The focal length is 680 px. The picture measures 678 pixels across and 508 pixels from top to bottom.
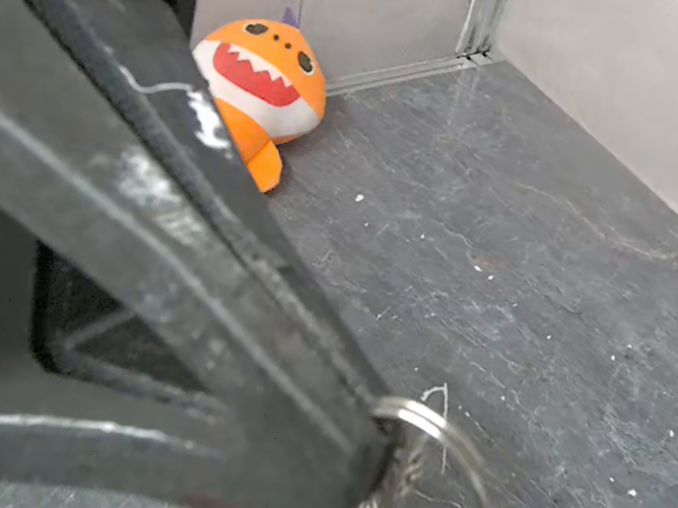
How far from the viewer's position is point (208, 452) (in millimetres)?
90

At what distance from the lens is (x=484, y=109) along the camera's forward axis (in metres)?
0.791

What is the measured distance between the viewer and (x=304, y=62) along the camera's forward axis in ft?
2.102

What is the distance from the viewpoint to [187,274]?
0.271ft

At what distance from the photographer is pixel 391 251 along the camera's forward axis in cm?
61.2

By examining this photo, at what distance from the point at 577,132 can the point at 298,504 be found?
786 mm

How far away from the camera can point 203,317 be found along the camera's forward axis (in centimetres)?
8.3

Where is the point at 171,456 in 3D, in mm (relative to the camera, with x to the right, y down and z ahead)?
(-20, 24, 93)

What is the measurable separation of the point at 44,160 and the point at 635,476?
20.33 inches

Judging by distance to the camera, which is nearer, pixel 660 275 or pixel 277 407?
pixel 277 407

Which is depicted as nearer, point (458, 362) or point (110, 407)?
point (110, 407)

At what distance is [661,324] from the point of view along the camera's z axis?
0.603 m

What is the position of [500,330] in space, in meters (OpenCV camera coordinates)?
(0.139, 0.060, 0.571)

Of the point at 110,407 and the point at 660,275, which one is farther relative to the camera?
the point at 660,275

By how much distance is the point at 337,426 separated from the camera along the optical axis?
80 mm

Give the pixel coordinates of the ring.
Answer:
(437, 497)

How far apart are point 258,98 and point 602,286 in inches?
14.08

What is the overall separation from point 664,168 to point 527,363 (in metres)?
0.344
